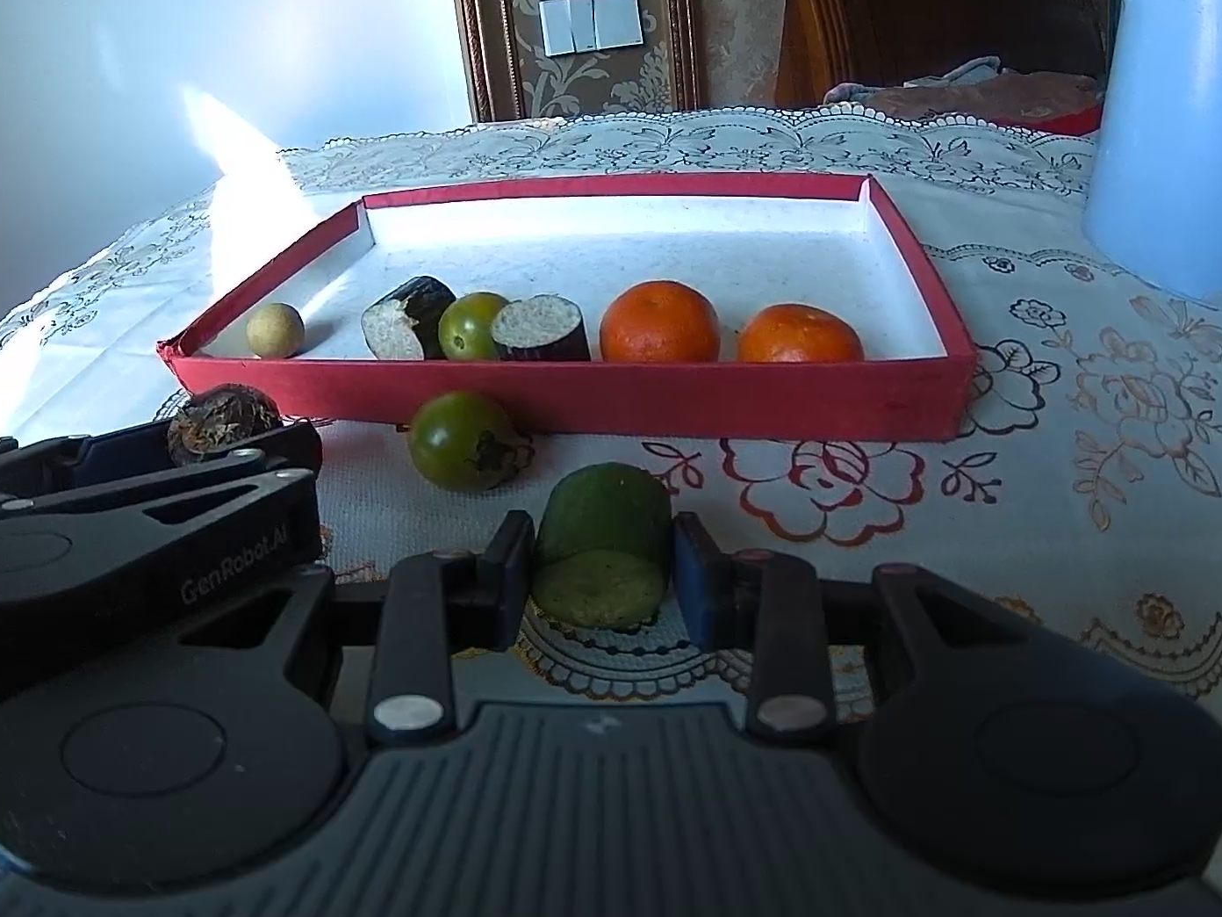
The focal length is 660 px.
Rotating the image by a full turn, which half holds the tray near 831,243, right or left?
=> Right.
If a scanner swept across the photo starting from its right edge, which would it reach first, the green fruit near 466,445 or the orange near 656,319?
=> The orange.
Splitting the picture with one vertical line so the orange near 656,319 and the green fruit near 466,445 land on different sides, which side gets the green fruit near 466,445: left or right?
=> Left.
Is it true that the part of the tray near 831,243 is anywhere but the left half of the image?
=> Yes.
